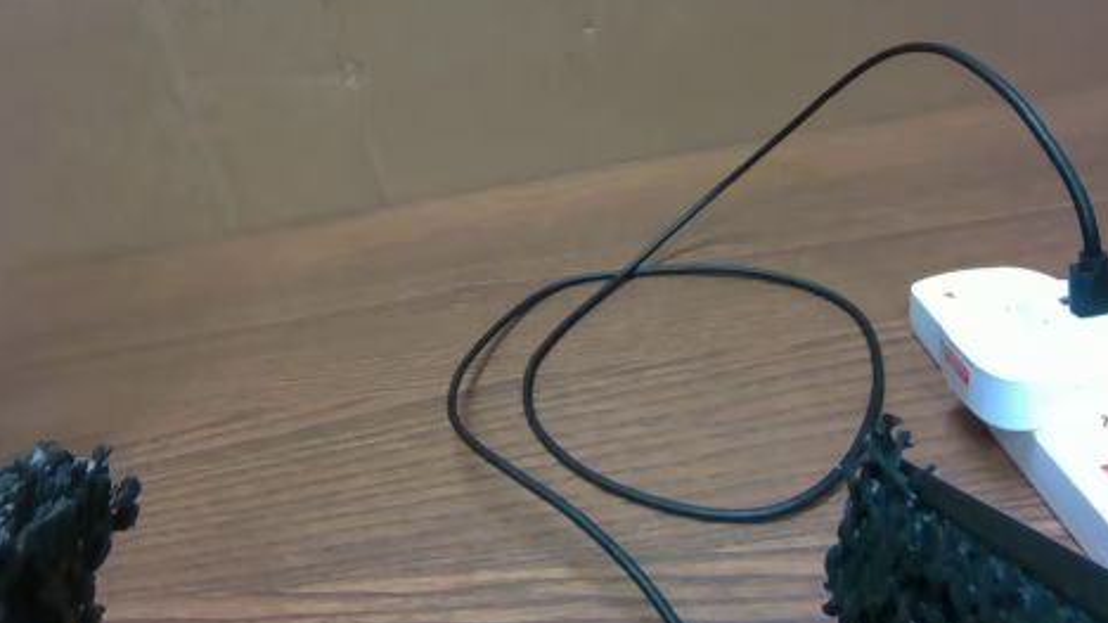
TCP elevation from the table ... 188 mm
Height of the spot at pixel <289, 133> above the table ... 79 mm
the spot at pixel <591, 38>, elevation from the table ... 106 mm
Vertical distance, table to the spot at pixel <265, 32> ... 164 mm
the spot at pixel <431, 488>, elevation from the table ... 0 mm
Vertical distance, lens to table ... 258 mm
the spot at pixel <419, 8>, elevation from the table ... 155 mm
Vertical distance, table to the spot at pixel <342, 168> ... 40 mm
